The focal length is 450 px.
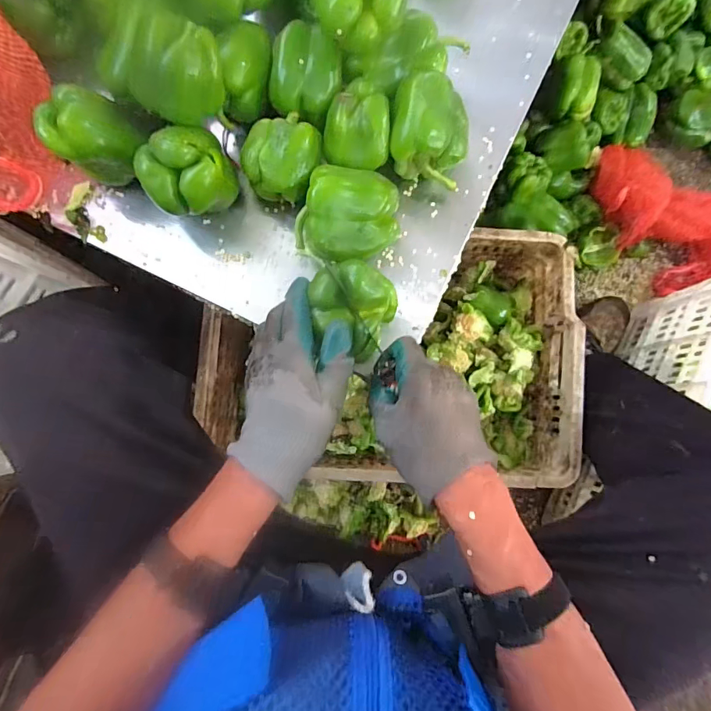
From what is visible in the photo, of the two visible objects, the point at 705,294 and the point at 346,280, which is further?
the point at 705,294

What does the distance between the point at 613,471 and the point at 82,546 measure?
1.817 feet

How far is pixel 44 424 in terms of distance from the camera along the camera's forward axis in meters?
0.361

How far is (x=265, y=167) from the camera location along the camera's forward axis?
0.455 meters

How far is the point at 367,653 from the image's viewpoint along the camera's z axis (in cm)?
31.3

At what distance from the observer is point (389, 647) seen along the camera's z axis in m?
0.321

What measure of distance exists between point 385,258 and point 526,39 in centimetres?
32.9

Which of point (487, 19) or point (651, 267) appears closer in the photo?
point (487, 19)

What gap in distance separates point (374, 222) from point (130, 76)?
267mm

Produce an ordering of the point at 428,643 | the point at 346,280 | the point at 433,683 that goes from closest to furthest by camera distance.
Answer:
the point at 433,683, the point at 428,643, the point at 346,280

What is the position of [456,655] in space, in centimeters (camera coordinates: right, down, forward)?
(7.2, 21.3, 32.4)

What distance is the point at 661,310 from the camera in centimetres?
77.2

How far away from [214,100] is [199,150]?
56 mm

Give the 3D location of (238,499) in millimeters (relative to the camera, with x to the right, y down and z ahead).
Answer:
(-92, 112, 356)

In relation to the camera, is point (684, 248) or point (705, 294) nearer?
point (705, 294)

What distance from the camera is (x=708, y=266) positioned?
2.871 ft

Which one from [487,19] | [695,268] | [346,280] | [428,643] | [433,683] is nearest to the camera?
[433,683]

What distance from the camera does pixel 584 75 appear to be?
0.765 meters

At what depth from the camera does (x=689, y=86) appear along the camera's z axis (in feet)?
2.854

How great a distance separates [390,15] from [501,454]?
56.9 centimetres

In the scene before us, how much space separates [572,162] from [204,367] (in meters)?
0.711

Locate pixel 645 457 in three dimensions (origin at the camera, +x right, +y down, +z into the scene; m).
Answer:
(0.323, 0.113, 0.498)

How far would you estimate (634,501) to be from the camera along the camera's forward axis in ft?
1.468
